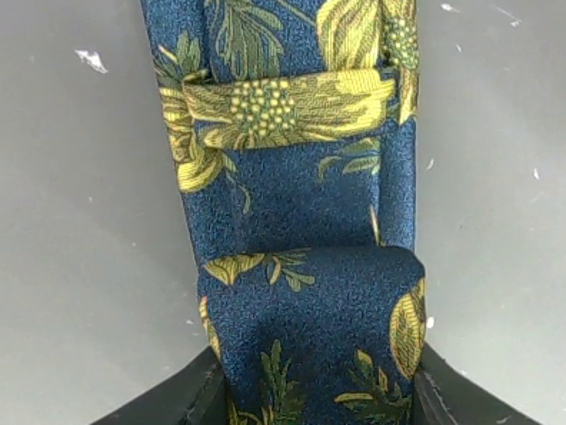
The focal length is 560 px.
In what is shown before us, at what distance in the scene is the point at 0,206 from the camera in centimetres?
14.3

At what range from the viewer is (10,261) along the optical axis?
0.149m

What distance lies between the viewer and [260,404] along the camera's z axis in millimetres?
110

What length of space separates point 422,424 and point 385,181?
0.057 m

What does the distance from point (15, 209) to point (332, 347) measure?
88mm

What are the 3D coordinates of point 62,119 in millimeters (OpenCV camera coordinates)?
(-51, -21, 134)

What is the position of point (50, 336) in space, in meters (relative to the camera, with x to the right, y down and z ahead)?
(-0.065, 0.035, 0.157)

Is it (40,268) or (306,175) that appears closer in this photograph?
(306,175)

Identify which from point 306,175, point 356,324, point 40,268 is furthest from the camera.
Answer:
point 40,268

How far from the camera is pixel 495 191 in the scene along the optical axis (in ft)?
0.448

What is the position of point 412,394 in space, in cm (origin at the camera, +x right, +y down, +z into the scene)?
(2.5, 3.5, 10.4)

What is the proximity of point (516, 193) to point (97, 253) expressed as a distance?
0.353ft

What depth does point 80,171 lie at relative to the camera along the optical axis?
13.8cm

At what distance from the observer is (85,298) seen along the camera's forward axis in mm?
152

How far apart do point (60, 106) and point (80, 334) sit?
63 mm

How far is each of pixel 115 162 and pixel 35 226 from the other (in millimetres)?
28

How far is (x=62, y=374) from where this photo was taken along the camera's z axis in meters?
0.162

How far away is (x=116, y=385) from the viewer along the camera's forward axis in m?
0.164

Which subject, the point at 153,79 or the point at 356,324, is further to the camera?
the point at 153,79

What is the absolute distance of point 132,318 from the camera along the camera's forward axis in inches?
6.07

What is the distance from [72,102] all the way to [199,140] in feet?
0.104

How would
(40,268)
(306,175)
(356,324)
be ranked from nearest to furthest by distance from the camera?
(356,324) → (306,175) → (40,268)
